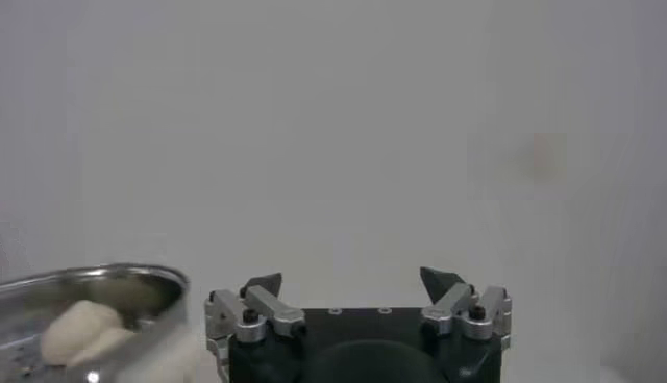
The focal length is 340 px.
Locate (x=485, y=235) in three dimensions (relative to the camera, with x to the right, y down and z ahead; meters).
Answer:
(0.226, 0.058, 0.521)

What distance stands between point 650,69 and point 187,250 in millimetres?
785

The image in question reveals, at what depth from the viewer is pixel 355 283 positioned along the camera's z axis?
581 millimetres

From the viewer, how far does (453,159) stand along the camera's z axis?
0.517m

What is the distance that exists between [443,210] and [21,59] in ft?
2.809

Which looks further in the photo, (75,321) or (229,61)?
(229,61)

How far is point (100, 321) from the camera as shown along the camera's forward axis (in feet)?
1.210

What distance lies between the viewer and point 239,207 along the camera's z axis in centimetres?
61.9

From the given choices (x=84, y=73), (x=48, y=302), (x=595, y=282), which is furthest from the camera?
(x=84, y=73)

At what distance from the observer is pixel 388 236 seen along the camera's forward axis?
557 millimetres

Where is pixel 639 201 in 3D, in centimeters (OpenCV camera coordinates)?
(41.7, 0.5, 46.8)

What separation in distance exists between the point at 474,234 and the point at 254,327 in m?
0.453

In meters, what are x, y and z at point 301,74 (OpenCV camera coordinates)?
(-0.056, -0.200, 0.556)

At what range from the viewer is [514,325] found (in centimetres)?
52.9

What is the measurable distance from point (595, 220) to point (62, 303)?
0.719 metres

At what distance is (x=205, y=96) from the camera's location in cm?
60.3

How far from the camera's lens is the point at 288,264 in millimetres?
607

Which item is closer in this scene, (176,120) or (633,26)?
(633,26)

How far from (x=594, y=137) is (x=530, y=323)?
0.939ft

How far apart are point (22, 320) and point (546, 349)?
711 millimetres

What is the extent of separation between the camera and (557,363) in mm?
512

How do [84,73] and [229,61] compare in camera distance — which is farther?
[84,73]

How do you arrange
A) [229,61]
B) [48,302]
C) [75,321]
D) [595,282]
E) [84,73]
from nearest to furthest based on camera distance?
[75,321]
[48,302]
[595,282]
[229,61]
[84,73]
